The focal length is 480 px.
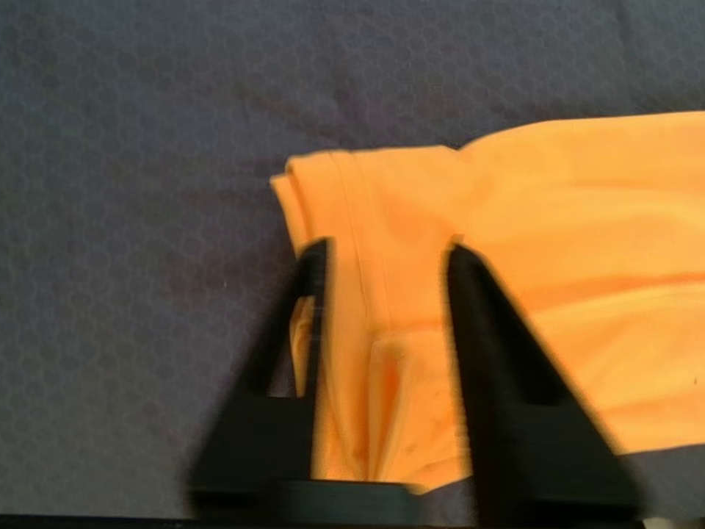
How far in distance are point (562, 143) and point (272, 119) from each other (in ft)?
0.35

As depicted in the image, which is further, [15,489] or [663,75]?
[663,75]

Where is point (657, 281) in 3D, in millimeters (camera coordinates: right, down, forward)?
(115, 7, 180)

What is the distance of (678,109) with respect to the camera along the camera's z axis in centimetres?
20.9

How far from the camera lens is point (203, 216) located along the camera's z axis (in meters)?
0.17

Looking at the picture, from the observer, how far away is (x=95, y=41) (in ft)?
0.56

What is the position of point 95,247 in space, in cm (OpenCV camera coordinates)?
(-9.3, -0.6, 16.9)

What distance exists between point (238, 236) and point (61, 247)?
6.2 cm

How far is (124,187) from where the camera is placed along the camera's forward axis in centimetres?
17.1

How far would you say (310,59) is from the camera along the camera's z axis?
182 millimetres

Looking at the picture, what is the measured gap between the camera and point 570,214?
0.574 ft

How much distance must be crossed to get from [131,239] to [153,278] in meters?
0.02

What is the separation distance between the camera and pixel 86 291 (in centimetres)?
16.9

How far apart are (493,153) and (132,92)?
0.434 feet

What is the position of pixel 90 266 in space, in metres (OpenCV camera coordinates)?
(-0.094, 0.001, 0.169)

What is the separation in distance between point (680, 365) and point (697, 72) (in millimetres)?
130

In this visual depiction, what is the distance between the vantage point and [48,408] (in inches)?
6.65

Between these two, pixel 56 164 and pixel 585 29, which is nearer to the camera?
pixel 56 164

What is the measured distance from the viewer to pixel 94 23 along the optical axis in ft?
0.56

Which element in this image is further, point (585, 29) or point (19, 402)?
point (585, 29)
